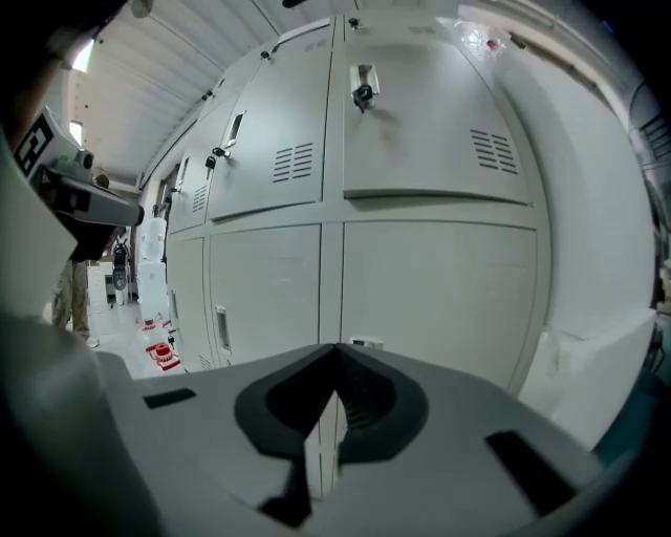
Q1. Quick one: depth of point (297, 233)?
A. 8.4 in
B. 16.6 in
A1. A

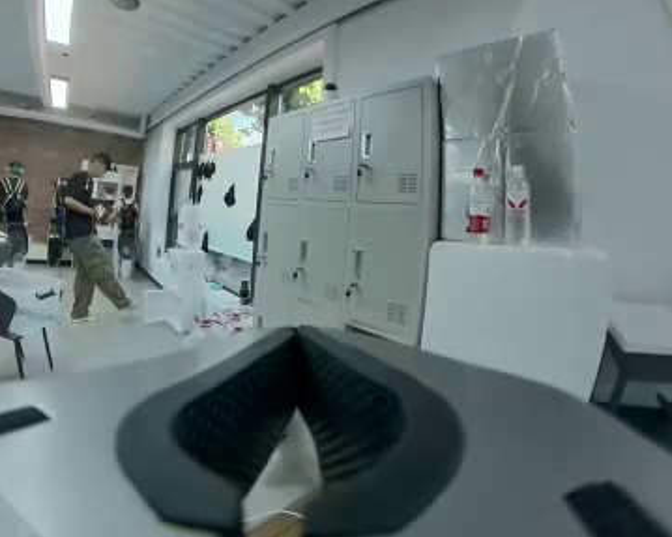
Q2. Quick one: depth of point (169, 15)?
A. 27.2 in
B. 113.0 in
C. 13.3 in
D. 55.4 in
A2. D

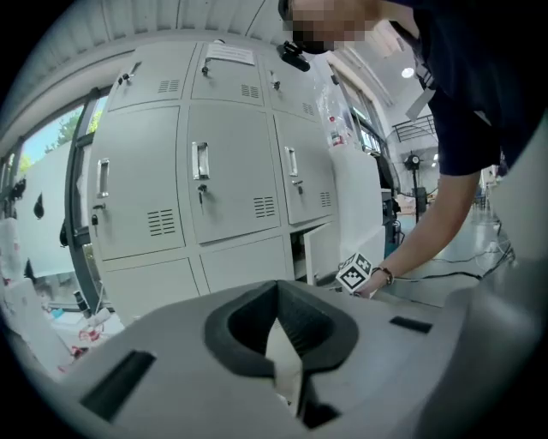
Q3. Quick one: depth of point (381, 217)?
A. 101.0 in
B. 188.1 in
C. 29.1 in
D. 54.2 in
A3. C

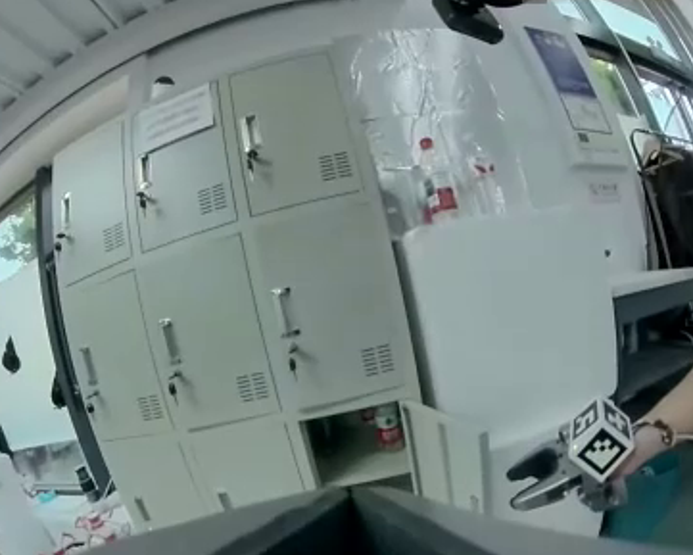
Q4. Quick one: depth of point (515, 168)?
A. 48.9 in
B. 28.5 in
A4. B

